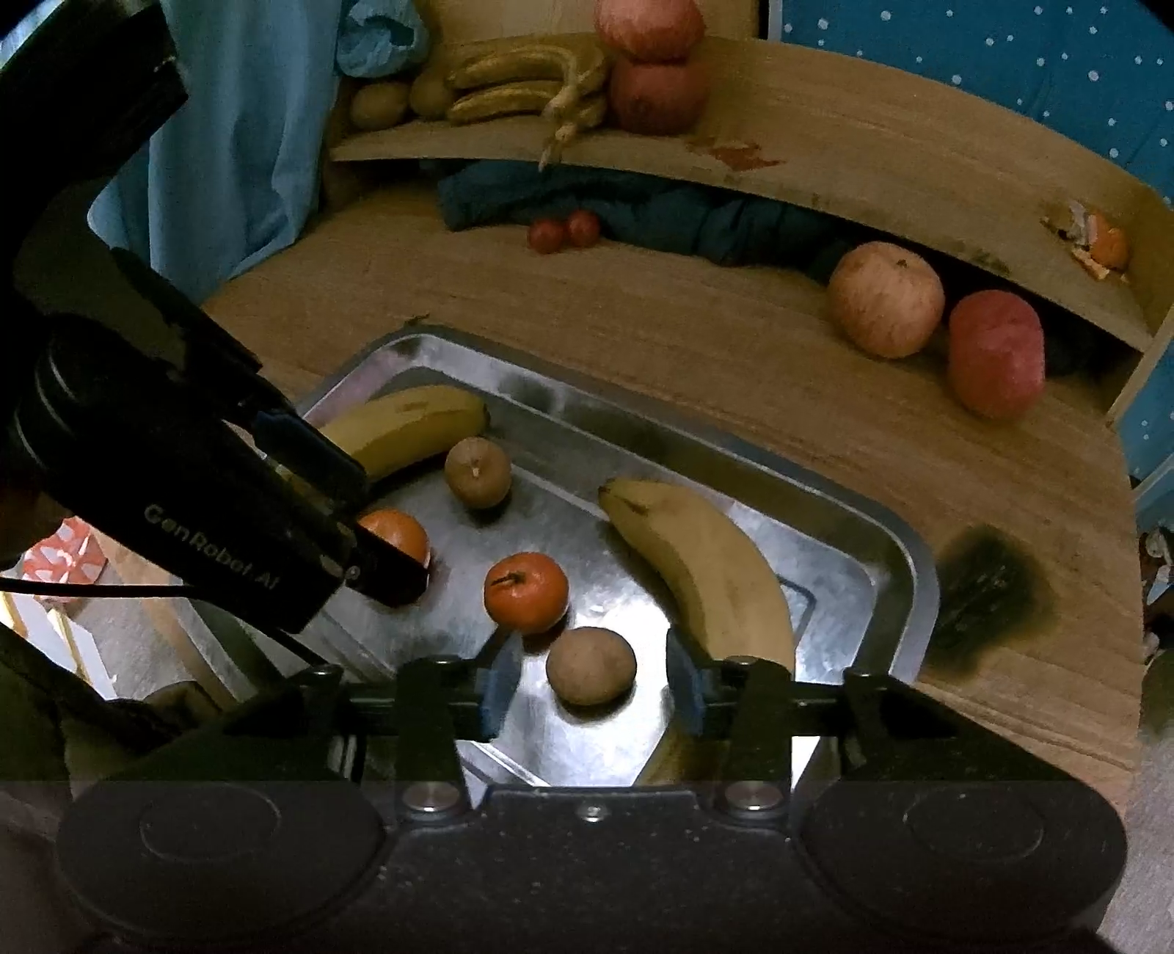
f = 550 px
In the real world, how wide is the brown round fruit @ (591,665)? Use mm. About 29 millimetres, judging by the image.
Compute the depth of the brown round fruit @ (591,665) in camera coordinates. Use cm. Looks like 17 centimetres.
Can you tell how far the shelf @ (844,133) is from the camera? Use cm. About 28 centimetres from the camera.
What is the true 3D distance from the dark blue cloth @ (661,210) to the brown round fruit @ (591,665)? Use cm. About 28 centimetres.
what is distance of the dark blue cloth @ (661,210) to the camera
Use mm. It's 314 millimetres away.
